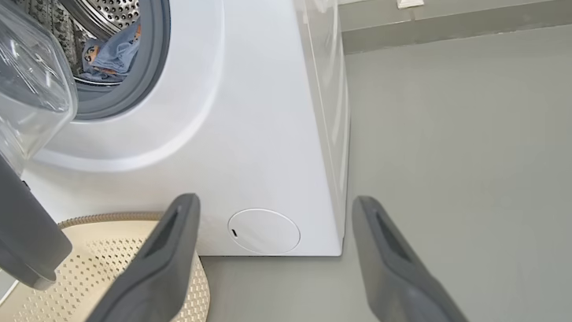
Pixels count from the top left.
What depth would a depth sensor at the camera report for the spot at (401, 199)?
0.659 m.
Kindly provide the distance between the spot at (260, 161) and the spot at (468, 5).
0.907 m.
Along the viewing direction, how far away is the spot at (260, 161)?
0.474 m.
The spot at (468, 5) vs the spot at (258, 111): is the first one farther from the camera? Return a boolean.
True
